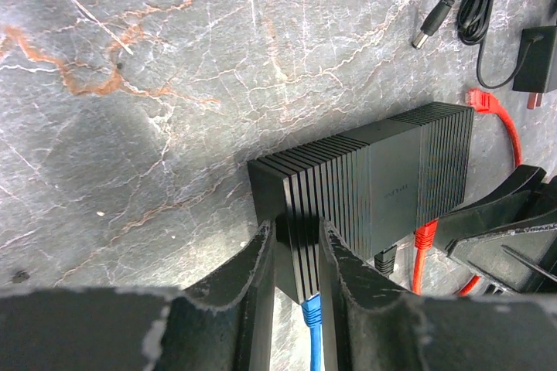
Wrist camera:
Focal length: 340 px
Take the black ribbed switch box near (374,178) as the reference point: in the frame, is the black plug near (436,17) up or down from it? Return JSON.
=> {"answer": "up"}
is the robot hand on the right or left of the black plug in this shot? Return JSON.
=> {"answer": "left"}
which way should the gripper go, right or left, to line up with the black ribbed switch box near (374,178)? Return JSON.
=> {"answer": "right"}
